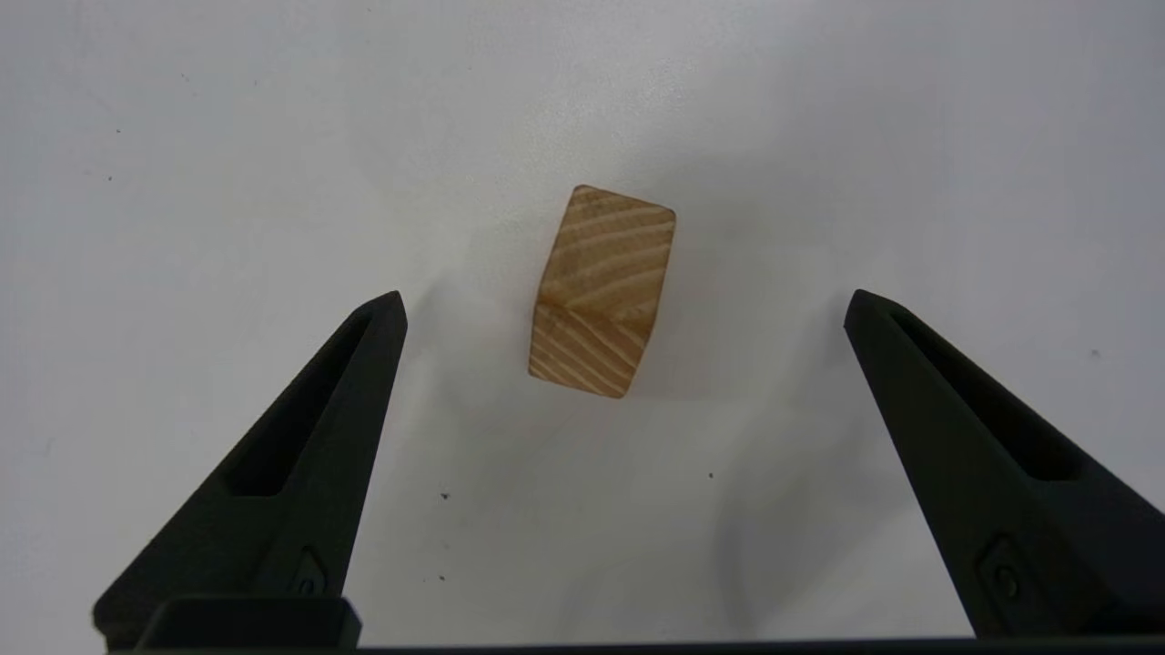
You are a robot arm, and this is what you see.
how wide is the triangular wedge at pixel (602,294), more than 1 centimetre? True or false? true
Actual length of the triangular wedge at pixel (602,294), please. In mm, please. about 47 millimetres
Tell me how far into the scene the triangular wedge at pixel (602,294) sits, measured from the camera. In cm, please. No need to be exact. about 12 centimetres
